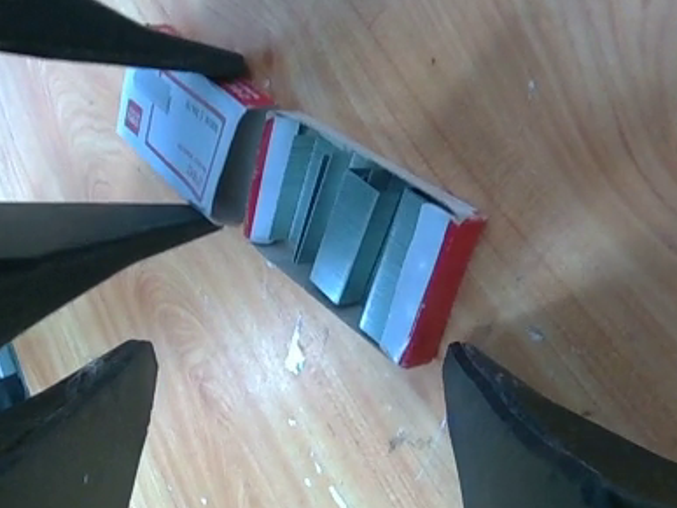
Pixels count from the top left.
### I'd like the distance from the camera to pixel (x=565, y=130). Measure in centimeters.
Around 12.9 cm.

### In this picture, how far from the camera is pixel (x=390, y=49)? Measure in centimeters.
Close to 15.9 cm.

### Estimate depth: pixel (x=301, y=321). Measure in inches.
I'd say 7.6 in.

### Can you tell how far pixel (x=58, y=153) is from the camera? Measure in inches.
It's roughly 12.5 in from the lens.

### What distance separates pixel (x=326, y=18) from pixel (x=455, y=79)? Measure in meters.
Somewhere around 0.045 m.

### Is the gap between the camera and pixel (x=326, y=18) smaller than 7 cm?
nope

